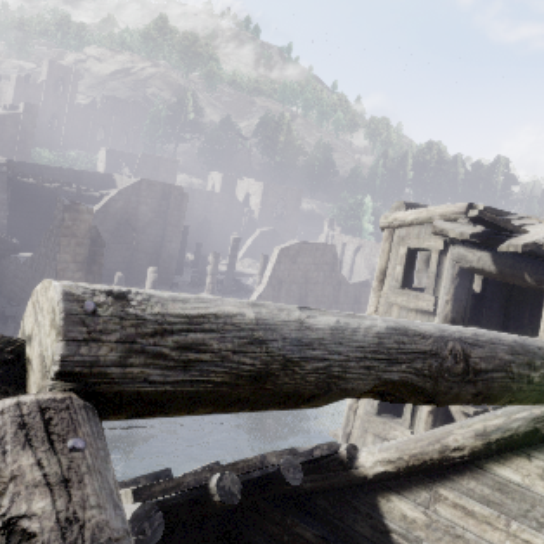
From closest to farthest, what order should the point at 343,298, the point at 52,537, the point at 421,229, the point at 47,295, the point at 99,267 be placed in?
the point at 52,537
the point at 47,295
the point at 421,229
the point at 99,267
the point at 343,298

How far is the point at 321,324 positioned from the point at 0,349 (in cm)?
118

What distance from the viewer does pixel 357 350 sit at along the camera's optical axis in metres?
2.53

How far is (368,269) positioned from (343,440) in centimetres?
3850

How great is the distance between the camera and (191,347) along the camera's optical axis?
6.72 feet

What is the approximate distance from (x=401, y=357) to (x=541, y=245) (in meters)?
7.21

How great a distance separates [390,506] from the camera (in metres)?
6.22

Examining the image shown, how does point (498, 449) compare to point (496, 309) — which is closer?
point (498, 449)

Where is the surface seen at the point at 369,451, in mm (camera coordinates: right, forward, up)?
(1146, 6377, -1979)

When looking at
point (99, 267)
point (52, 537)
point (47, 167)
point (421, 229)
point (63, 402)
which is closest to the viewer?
point (52, 537)

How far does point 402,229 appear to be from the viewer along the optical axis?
40.3ft

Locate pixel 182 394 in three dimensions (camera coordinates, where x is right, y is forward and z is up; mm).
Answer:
(-284, 2047, -408)

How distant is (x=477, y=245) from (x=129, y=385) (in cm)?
974

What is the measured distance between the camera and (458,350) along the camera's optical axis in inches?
118

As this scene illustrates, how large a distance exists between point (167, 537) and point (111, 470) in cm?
637

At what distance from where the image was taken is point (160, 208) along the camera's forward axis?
3890 cm

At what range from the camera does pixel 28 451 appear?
5.24ft

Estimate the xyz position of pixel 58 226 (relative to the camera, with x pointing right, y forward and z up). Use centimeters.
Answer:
(-895, 2572, 214)

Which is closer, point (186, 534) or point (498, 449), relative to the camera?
point (498, 449)

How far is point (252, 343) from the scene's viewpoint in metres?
2.21

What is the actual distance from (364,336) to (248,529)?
233 inches

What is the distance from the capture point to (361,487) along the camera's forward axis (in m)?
6.55

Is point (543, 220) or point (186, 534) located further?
point (543, 220)
